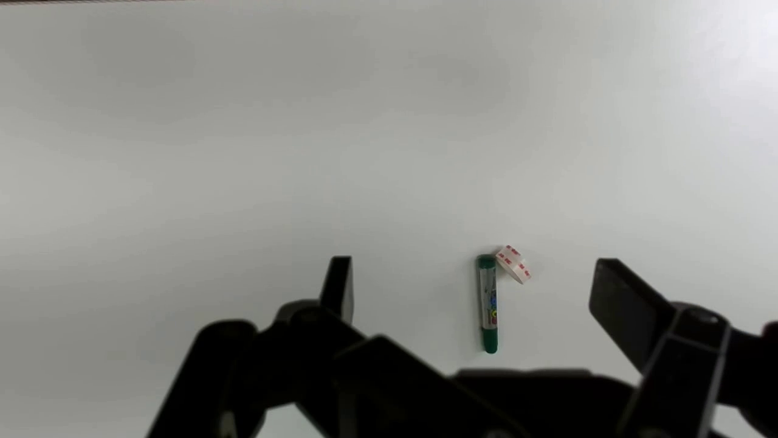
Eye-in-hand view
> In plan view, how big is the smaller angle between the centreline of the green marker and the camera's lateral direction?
Roughly 84 degrees
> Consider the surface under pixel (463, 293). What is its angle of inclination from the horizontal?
Roughly 0 degrees
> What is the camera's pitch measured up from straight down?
Roughly 15 degrees
